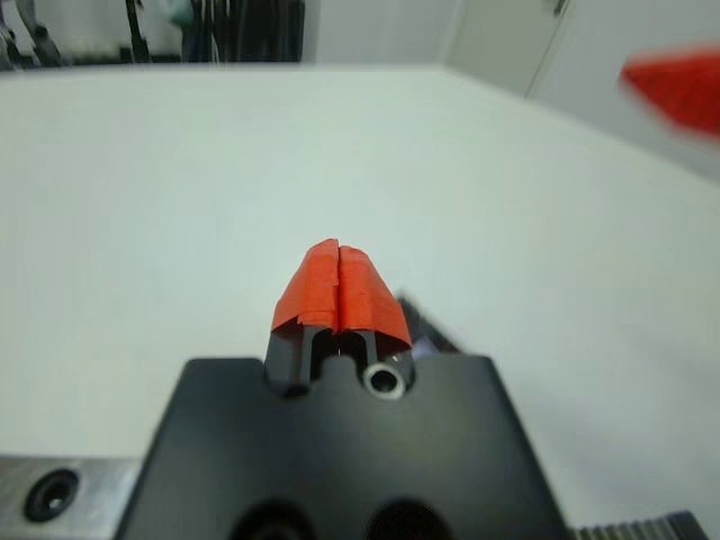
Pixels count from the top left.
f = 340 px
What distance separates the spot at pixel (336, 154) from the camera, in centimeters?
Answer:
37.4 centimeters
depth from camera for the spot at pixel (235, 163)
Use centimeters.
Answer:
32.3 centimeters
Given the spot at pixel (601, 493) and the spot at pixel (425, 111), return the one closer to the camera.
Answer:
the spot at pixel (601, 493)
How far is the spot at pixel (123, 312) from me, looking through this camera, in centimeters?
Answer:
18.2 centimeters
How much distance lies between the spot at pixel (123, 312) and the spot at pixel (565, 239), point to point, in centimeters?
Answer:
36.6 centimeters
